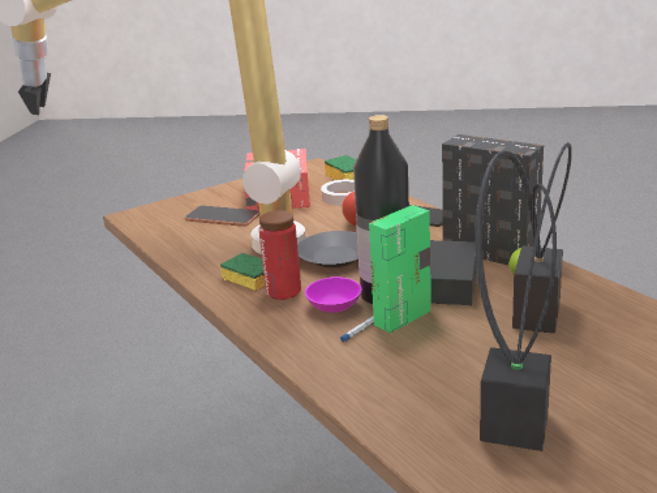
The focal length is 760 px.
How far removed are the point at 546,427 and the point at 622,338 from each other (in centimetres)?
25.3

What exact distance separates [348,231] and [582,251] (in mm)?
1600

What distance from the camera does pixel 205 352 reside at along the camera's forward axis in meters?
2.372

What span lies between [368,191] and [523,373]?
1.332ft

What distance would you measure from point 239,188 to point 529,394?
1.087 m

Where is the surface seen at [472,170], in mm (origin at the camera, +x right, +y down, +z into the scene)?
(256, -136, 1345)

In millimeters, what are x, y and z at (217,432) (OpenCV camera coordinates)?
(-291, 486, 2019)

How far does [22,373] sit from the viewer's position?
92.03 inches

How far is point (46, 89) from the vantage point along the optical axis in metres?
1.609

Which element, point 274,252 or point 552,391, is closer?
point 552,391

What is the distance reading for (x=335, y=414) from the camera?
3.361ft

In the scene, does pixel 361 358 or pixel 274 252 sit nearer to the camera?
pixel 361 358

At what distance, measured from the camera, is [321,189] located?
5.659 feet

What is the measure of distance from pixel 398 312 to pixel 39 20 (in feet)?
2.960

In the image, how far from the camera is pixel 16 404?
86.37 inches

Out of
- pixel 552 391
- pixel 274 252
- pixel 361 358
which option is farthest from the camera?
pixel 274 252

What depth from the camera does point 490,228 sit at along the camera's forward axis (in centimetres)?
137.0

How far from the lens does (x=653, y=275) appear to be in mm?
2616

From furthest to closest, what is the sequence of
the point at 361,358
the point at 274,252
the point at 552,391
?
1. the point at 274,252
2. the point at 361,358
3. the point at 552,391

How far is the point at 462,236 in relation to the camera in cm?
141.3

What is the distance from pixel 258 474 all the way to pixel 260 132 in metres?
0.893

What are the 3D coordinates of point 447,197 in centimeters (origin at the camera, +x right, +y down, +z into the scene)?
(22.0, -9.0, 139.8)
